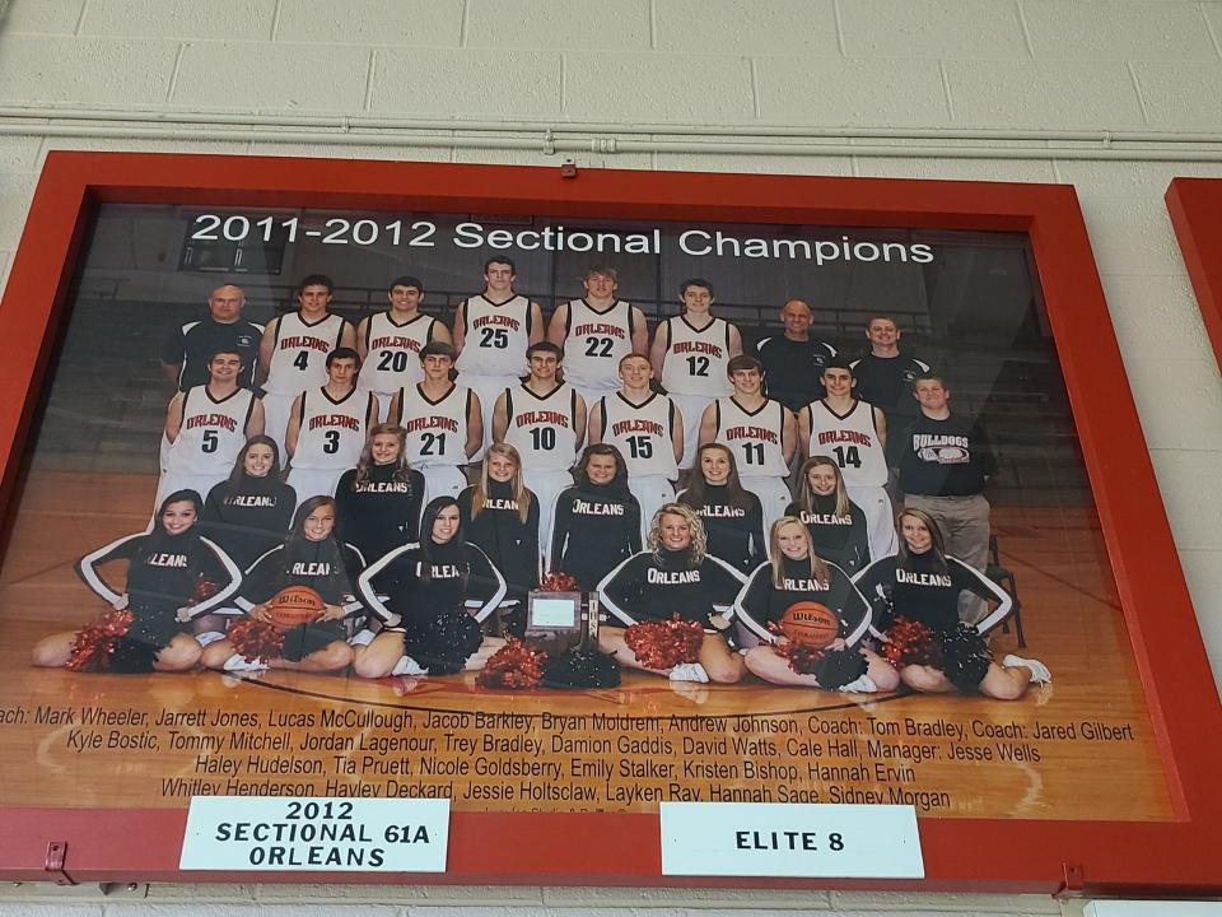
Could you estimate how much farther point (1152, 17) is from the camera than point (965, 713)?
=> 0.9 meters
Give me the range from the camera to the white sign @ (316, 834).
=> 2.8 meters
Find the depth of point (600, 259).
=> 3.5 meters
